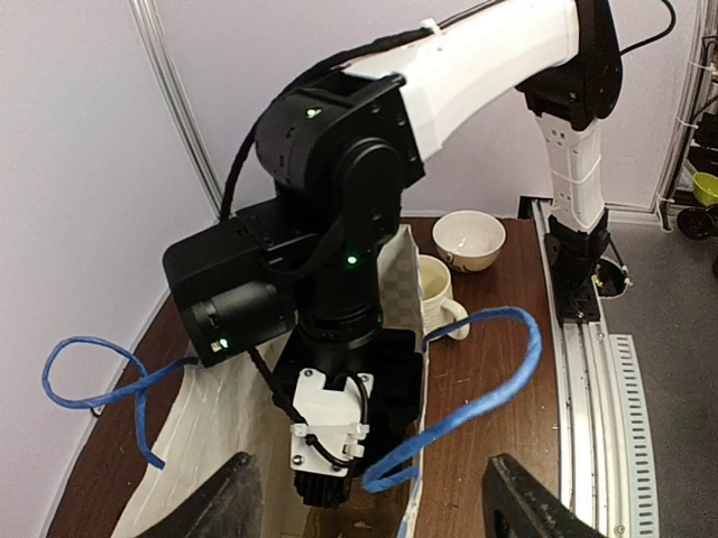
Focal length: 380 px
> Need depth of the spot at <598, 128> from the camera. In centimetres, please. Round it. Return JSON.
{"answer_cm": 31}
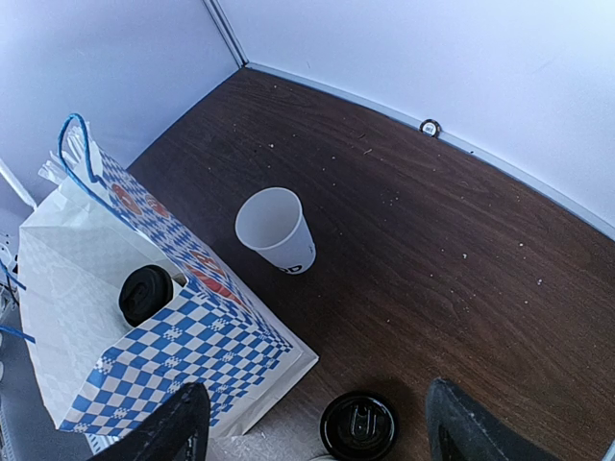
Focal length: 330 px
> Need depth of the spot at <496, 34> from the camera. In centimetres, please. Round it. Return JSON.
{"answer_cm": 32}
